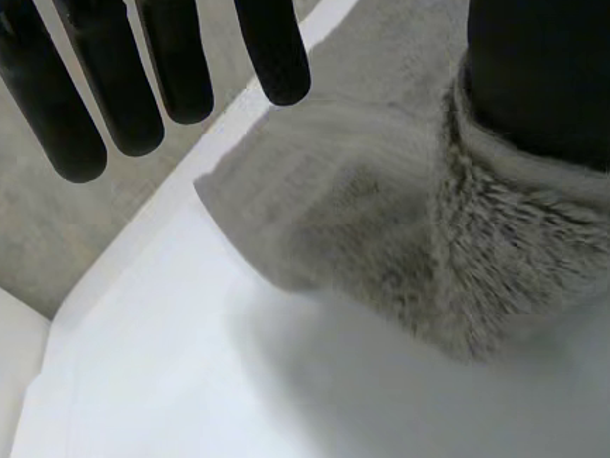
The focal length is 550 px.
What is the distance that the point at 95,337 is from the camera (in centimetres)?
40.7

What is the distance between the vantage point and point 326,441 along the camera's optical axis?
0.174 meters

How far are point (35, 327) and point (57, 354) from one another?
5.60 inches

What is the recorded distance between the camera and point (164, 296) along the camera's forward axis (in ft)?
1.147

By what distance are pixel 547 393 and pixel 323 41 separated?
0.377 meters

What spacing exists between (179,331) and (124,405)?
4.8cm

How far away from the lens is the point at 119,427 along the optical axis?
278 millimetres

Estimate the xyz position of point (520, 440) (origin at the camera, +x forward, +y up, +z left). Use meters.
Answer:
(0.137, -0.049, -0.050)

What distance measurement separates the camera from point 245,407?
0.692 ft

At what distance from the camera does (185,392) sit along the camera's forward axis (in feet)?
0.822

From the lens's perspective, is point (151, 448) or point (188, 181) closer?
point (151, 448)

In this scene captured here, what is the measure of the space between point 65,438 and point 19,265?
347mm

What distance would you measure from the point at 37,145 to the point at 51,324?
20.1 centimetres

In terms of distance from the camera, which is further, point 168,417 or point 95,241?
point 95,241

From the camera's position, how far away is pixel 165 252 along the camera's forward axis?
16.10 inches

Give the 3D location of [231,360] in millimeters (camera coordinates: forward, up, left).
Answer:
(239, -57, 32)

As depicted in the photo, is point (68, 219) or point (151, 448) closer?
point (151, 448)

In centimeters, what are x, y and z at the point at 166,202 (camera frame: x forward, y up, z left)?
(55.2, 2.7, 14.1)

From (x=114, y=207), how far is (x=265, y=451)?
0.491 metres

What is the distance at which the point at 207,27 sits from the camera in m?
0.606

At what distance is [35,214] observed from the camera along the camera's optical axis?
0.596 metres
